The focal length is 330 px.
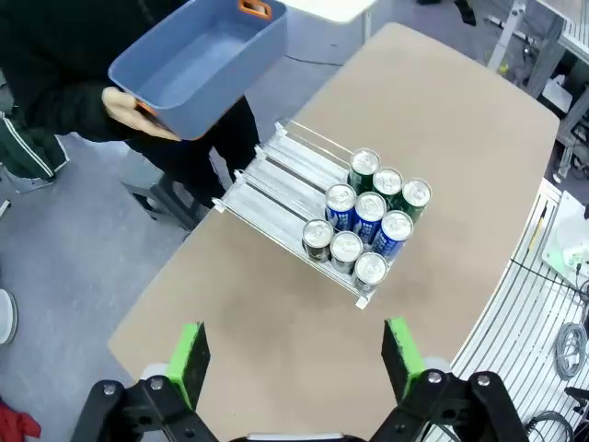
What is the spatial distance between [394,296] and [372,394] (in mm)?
197

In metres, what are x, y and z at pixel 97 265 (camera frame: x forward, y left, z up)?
(1.684, 1.156, -0.248)

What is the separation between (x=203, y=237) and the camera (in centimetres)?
70.0

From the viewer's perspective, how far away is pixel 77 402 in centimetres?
140.4

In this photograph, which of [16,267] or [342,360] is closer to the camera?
[342,360]

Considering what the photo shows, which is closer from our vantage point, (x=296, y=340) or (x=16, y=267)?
(x=296, y=340)

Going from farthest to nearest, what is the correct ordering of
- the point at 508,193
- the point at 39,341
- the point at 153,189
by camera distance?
the point at 39,341, the point at 153,189, the point at 508,193

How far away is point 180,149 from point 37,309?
173.7 cm

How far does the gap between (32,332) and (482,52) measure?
3.626 metres

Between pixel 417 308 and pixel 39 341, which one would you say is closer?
pixel 417 308

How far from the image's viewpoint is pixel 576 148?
56.79 inches

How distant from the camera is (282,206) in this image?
2.291 feet

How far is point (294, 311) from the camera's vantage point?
0.629 m

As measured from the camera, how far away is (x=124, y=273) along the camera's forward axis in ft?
5.423

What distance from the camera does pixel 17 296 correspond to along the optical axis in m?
1.666

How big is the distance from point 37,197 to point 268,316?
2297 millimetres

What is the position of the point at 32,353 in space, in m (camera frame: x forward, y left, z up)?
(1.523, 1.687, -0.835)

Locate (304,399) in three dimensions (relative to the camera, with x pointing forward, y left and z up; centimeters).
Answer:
(57.0, -1.7, -33.5)

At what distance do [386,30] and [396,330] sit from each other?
98.4 centimetres

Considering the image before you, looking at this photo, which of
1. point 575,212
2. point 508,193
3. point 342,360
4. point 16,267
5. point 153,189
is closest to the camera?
point 342,360

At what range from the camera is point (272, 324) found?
62.5 cm

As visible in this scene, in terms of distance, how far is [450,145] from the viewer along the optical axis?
70.6 centimetres

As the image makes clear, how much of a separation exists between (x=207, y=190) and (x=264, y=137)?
0.864 metres
